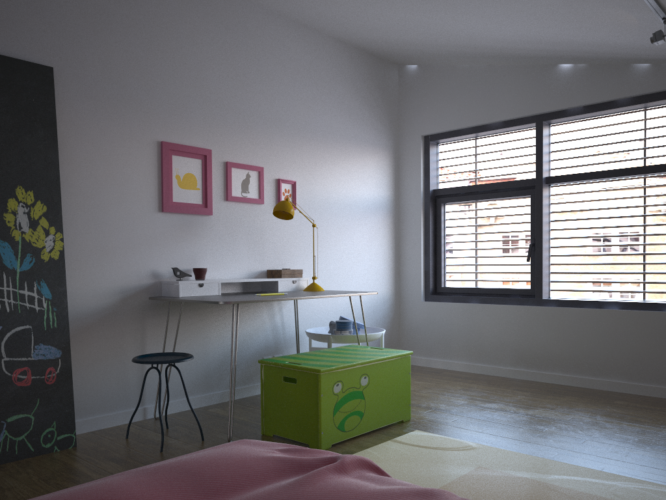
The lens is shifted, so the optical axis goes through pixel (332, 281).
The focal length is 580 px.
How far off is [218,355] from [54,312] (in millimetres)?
1219

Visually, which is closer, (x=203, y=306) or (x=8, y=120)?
(x=8, y=120)

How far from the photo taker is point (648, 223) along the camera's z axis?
4202 mm

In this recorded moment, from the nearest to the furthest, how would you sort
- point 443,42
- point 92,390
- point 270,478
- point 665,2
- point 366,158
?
1. point 270,478
2. point 665,2
3. point 92,390
4. point 443,42
5. point 366,158

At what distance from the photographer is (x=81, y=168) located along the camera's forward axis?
128 inches

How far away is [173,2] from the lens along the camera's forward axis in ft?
12.0

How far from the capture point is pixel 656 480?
8.16ft

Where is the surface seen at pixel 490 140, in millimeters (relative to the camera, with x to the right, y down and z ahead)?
(1375, -1226, 5021)

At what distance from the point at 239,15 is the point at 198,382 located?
2561mm

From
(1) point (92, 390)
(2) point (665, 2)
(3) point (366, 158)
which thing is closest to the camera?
(2) point (665, 2)

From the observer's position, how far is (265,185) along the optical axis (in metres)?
4.24

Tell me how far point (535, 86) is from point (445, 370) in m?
2.47

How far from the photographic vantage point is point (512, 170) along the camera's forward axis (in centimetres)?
489

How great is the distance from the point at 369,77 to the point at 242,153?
5.56 ft

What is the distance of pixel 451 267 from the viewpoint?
17.4 ft

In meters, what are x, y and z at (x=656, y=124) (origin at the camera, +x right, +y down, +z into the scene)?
(2.33, -1.14, 4.15)

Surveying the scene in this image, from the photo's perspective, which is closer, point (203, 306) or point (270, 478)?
point (270, 478)

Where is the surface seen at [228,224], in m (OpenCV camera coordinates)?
(-0.73, -0.40, 4.01)

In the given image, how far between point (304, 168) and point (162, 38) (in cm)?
140

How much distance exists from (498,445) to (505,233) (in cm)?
242

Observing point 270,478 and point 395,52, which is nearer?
point 270,478

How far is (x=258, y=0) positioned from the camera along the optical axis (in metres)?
4.06

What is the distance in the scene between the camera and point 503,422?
3.42 metres
